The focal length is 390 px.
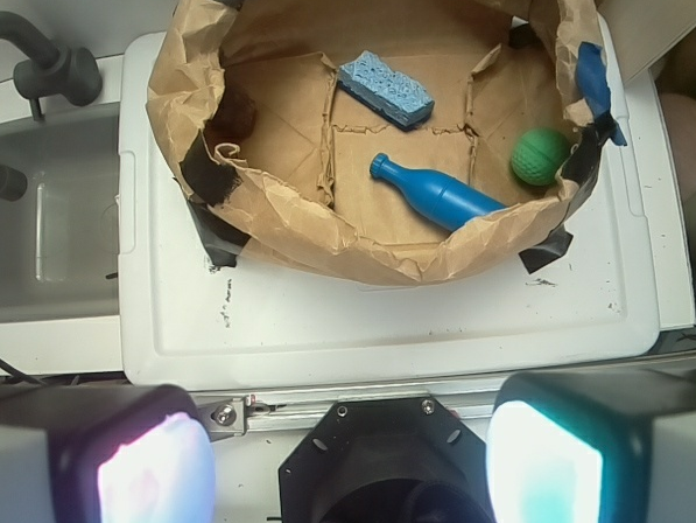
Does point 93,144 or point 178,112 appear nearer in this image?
point 178,112

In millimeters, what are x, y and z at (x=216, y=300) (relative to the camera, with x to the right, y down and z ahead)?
(-99, 29, 287)

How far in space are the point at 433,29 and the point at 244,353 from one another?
29.3cm

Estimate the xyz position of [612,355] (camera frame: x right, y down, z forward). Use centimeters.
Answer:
(19.6, 6.9, 27.6)

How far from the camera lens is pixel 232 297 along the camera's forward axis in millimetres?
287

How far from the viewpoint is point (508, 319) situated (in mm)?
281

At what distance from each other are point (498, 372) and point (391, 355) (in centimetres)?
7.9

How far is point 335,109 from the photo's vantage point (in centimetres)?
30.0

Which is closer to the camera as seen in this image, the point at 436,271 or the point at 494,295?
the point at 436,271

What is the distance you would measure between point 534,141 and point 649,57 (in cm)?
12.1

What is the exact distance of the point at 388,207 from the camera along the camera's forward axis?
0.945 ft

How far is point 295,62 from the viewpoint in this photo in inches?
11.83

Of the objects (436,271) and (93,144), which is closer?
(436,271)

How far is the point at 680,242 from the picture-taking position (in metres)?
0.288

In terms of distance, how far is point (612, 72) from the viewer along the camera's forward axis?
305 mm

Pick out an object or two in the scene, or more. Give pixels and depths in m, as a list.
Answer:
- paper-bag basin (331,238): 0.167 m

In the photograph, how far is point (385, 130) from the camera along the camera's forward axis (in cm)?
29.6

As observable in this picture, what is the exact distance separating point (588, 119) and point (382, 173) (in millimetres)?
134
